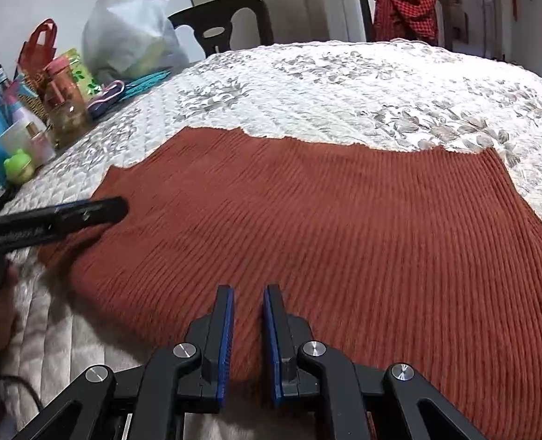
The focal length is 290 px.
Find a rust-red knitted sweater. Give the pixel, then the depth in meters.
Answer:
(341, 236), 0.146 meters

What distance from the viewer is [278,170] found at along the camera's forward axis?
201mm

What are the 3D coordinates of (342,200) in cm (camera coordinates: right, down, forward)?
(4.3, -1.2, 17.0)

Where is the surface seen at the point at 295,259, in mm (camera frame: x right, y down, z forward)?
(12, 19, 140)

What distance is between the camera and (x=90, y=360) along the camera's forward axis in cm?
13.2

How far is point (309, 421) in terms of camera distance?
0.323 ft

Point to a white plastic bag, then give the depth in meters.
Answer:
(127, 36), 0.657 meters

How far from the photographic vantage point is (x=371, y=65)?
1.325ft

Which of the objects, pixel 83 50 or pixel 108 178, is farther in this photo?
pixel 83 50

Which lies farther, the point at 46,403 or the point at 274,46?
the point at 274,46

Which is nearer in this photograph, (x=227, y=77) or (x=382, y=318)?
(x=382, y=318)

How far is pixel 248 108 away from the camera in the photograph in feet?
1.134

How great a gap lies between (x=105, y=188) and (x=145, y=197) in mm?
67

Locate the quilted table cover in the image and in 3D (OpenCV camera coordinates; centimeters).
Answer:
(388,96), at (14.4, -14.8, 30.3)

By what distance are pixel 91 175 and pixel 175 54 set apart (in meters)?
0.668

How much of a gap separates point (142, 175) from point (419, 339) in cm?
23.3

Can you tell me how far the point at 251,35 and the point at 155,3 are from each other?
1.127ft

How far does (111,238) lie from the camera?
0.178 m

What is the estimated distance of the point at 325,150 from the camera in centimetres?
21.4

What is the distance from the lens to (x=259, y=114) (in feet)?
1.062
